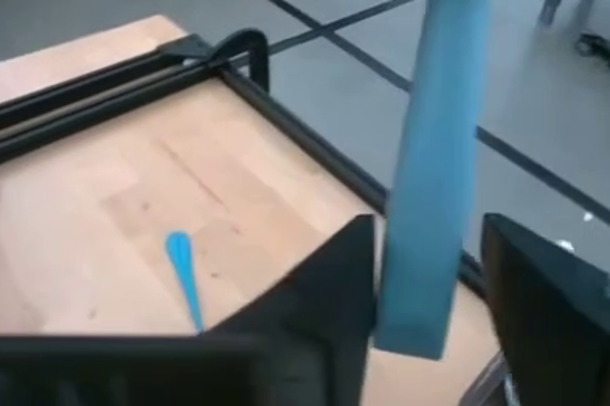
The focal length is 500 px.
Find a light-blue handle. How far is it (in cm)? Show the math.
Position in the image: (430, 144)
Edge pixels: (400, 150), (473, 164)
Apparent size = sqrt((473 - 400)^2 + (164 - 150)^2) = 74 px
Physical size: about 1.3 cm
Distance = focal length * physical size / apparent size = 500 * 1.3 / 74 = 8.8 cm
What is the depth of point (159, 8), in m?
2.447
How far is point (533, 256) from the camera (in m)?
0.083
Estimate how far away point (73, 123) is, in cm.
56.3
